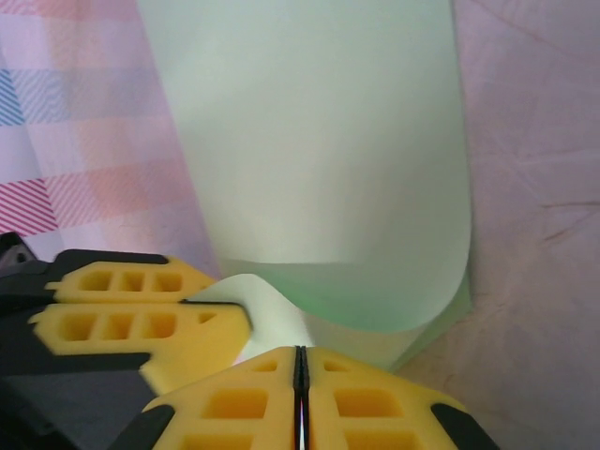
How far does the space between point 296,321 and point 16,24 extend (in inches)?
17.84

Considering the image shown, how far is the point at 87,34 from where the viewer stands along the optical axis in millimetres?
201

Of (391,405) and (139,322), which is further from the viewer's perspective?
(139,322)

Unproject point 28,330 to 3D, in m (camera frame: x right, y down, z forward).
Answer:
(-0.078, 0.030, 0.106)

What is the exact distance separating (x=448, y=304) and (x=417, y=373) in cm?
2.1

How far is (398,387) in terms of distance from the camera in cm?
6.7

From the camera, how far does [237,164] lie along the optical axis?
0.117 m

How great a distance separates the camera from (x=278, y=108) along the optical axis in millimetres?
95

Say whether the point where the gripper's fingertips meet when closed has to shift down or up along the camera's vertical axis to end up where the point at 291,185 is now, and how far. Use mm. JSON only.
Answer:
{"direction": "up", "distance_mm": 46}

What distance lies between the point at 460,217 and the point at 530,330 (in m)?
0.022

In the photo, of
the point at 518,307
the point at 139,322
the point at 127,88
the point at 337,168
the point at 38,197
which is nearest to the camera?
the point at 518,307

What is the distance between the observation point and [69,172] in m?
0.357

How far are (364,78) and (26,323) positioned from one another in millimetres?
116

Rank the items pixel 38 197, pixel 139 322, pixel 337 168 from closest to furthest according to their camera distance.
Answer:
1. pixel 337 168
2. pixel 139 322
3. pixel 38 197

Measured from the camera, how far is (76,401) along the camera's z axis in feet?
0.339

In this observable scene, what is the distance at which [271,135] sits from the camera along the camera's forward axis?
100mm

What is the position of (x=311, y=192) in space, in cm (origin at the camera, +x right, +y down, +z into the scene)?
(0.4, -0.9, 9.3)

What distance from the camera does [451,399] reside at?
0.208 feet

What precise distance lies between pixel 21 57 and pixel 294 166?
47.0cm

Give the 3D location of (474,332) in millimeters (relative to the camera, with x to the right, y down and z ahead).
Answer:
(34, 20, 68)

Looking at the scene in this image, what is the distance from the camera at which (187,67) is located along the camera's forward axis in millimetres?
126

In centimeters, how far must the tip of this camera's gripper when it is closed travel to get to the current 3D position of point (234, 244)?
5.4

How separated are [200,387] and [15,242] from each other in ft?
0.434

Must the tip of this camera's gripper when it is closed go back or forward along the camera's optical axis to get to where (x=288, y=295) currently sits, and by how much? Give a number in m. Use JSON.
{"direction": "forward", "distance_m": 0.021}

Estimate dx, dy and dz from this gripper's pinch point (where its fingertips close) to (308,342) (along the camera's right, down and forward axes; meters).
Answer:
(0.002, -0.001, 0.016)

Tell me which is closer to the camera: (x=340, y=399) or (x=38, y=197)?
(x=340, y=399)

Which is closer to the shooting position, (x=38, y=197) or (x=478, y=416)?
(x=478, y=416)
